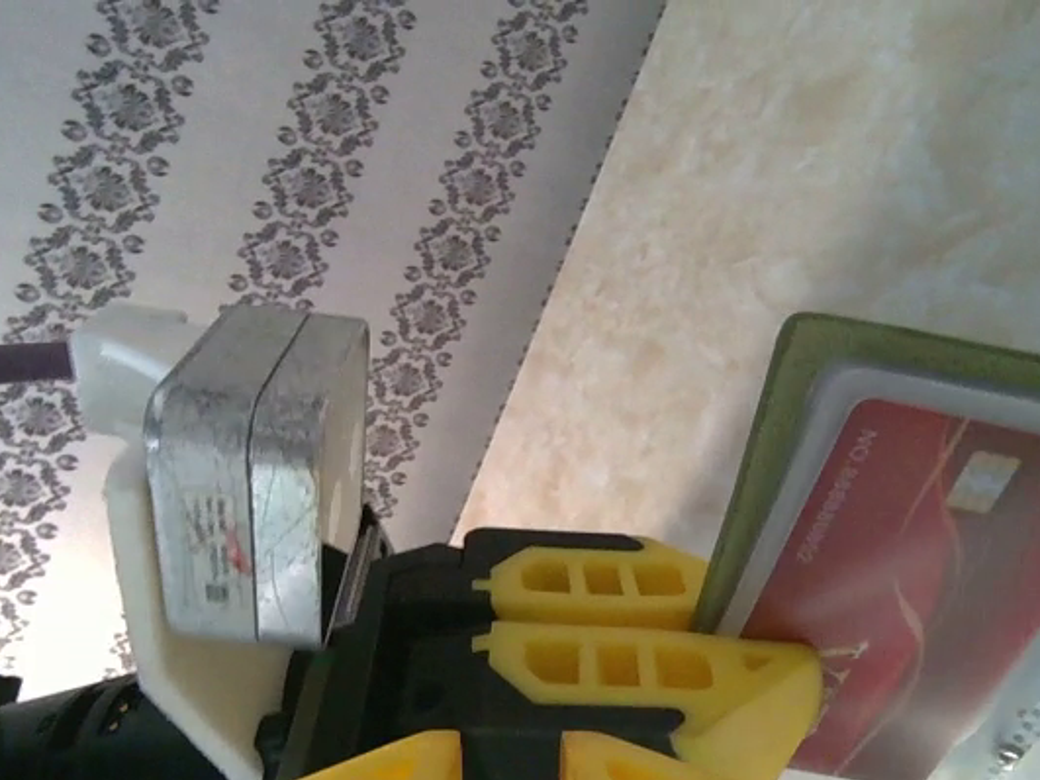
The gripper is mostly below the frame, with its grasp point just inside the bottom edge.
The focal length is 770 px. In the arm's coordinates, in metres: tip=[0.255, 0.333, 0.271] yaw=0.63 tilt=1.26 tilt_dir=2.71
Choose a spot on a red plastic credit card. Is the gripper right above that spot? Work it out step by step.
Red plastic credit card: at (948, 586)
Going straight down, the gripper lands: right of the image
Gap right in the image ≈ 0.019 m, after correcting for the viewing angle (in raw pixels, the point is left of the landing spot)
Gap up in the image ≈ 0.036 m
Image right, in the arm's axes = (cos(yaw), sin(yaw)) = (cos(0.63), sin(0.63)) = (0.808, 0.589)
Image up, in the arm's axes = (-sin(yaw), cos(yaw)) = (-0.589, 0.808)
Move = gap right · image right + gap up · image up = 0.019 · (0.808, 0.589) + 0.036 · (-0.589, 0.808) = (-0.006, 0.040) m
Goal = tip + move = (0.255, 0.333) + (-0.006, 0.040) = (0.249, 0.373) m
Length of the move = √((-0.006)² + 0.040²) = 0.040 m
Lined up (within 0.02 m)? 0.040 ≥ 0.02, so no
